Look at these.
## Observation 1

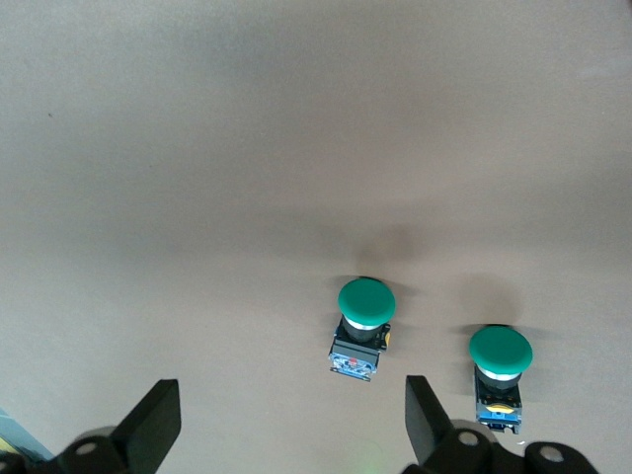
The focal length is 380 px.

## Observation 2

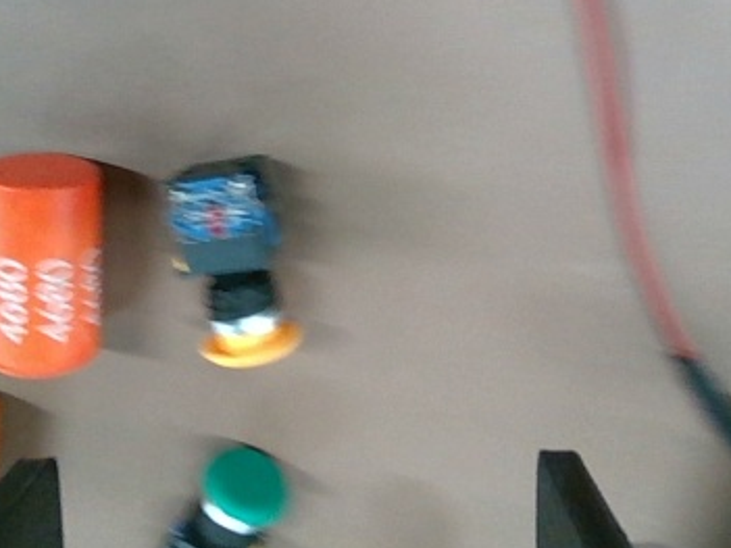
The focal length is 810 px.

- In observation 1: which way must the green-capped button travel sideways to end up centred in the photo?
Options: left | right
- left
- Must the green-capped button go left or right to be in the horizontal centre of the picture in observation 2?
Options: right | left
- right
